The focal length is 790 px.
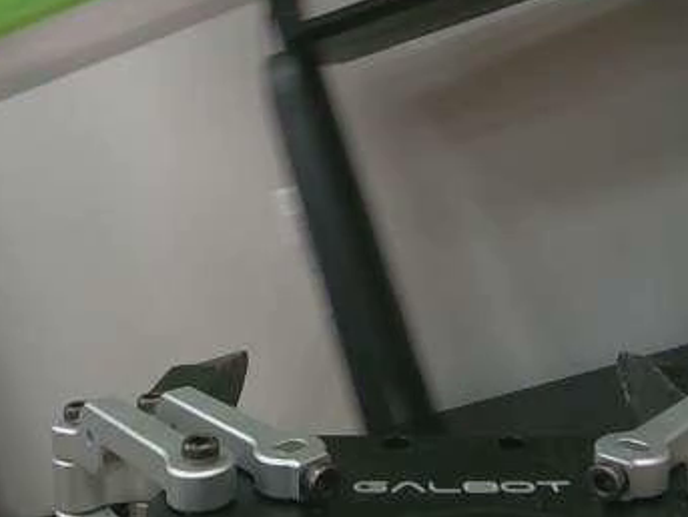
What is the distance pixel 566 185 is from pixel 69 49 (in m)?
0.726

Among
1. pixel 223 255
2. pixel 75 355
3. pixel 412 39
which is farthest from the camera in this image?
pixel 75 355

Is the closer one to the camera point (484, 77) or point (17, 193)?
point (484, 77)

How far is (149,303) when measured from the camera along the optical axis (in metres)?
1.188

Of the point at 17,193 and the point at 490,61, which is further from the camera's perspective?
the point at 17,193

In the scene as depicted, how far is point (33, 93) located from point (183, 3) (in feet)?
0.883

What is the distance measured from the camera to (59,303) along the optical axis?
1.223 m

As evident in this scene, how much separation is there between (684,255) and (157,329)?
752mm

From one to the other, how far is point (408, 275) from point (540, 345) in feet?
0.665

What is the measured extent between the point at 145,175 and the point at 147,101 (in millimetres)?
107

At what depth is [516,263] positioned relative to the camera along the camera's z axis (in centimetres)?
104.7

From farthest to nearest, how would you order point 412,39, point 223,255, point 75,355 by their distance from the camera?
point 75,355 > point 223,255 > point 412,39

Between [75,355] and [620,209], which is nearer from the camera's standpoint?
[620,209]

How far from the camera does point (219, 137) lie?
43.56 inches

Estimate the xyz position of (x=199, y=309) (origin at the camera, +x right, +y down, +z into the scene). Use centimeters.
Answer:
(-20.9, 7.2, 117.1)

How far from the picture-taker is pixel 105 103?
1.135m

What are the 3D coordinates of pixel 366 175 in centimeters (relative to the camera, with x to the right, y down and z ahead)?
(3.1, -11.5, 107.0)

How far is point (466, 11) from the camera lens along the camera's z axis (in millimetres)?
856

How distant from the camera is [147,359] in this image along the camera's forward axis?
3.964 feet

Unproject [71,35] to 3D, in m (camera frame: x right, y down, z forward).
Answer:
(-0.390, -0.322, 1.124)

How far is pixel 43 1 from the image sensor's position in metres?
1.122

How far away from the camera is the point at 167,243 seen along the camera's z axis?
1.160 m

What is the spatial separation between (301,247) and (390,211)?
136 mm
